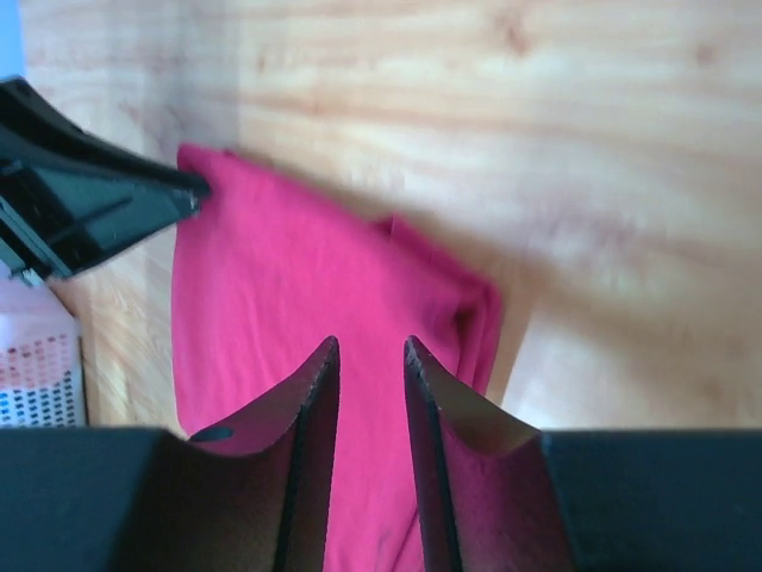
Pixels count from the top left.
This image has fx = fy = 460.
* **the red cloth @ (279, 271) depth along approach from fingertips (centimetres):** 7.8
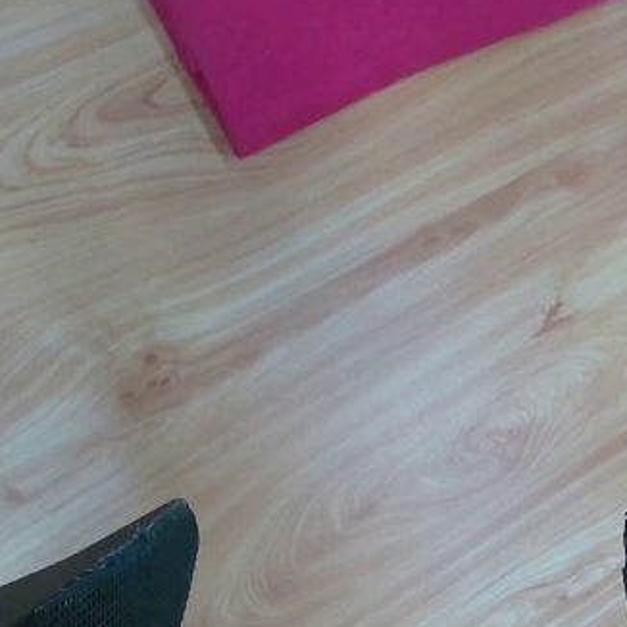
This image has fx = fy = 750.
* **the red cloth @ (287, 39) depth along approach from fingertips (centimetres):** 25.8
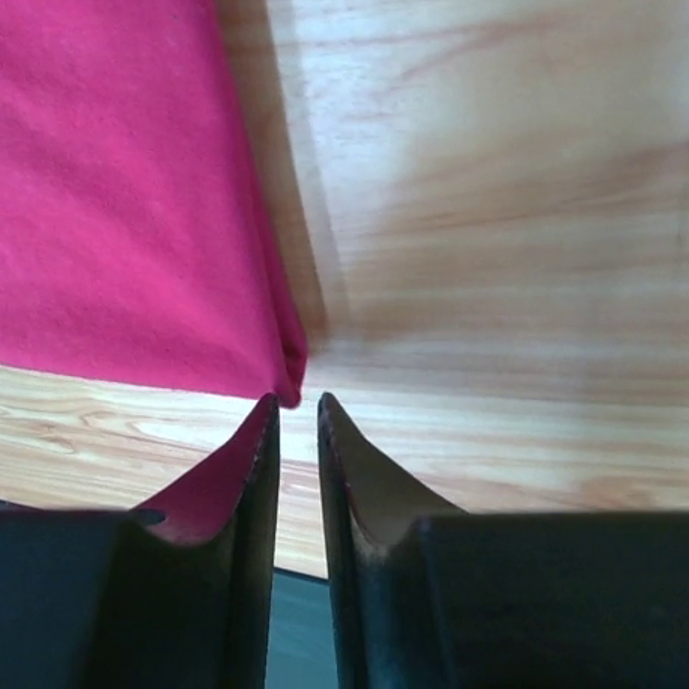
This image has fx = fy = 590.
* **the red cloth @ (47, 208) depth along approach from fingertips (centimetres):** 3.6
